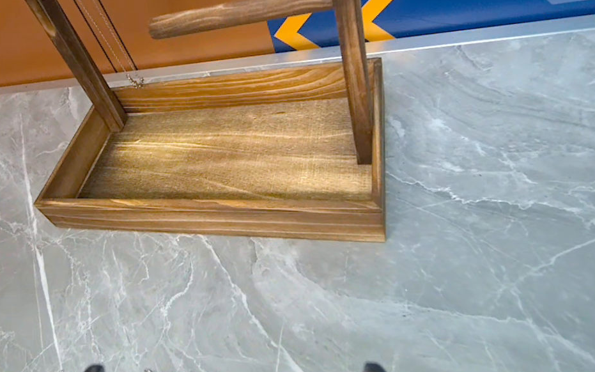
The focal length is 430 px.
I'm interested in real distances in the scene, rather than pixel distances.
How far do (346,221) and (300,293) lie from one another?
5.7cm

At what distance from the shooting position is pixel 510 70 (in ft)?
1.298

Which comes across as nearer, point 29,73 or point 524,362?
point 524,362

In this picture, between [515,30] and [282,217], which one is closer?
[282,217]

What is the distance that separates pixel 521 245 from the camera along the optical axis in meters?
0.304

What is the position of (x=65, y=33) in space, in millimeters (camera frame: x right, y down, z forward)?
(-223, -136, 373)

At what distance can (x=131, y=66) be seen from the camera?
22.27 inches

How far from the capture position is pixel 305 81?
0.411 metres

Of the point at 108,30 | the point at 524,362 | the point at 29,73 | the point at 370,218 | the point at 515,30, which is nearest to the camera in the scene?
the point at 524,362

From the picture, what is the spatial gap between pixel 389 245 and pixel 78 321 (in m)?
0.246

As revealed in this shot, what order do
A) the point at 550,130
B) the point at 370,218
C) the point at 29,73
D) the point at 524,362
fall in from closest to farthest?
the point at 524,362
the point at 370,218
the point at 550,130
the point at 29,73

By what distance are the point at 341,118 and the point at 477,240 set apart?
0.149 metres

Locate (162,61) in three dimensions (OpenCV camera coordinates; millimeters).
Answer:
(-185, -159, 551)

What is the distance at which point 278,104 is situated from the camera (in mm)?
430

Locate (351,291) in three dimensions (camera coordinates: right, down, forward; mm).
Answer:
(33, 64, 306)

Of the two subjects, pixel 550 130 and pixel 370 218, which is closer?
pixel 370 218

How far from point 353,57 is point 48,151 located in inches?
15.11

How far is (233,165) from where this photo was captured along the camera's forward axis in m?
0.395

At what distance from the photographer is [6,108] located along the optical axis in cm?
54.9

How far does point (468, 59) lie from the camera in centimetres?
41.4

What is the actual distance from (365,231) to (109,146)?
0.293m

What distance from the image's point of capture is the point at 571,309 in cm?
27.8

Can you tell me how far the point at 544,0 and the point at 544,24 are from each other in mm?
37
